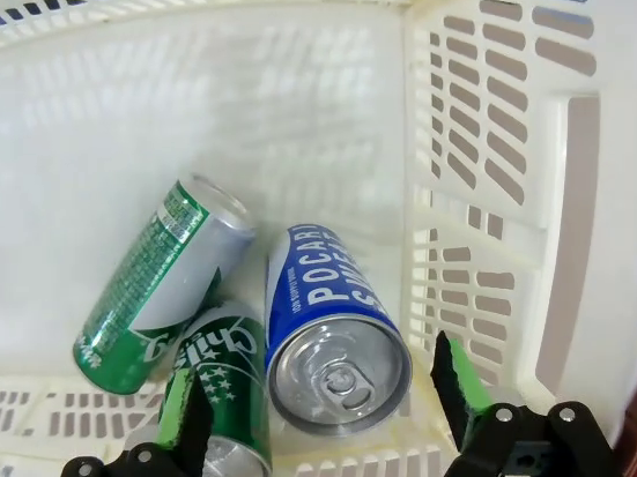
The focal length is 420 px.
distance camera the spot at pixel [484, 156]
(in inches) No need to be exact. 7 in.
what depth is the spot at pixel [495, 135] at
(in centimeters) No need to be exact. 16 cm.
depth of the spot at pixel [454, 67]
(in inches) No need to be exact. 7 in.
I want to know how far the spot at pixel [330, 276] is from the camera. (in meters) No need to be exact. 0.17 m.
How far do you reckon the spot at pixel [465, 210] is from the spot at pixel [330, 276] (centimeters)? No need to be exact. 8 cm.
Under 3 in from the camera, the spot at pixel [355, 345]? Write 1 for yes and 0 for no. 0
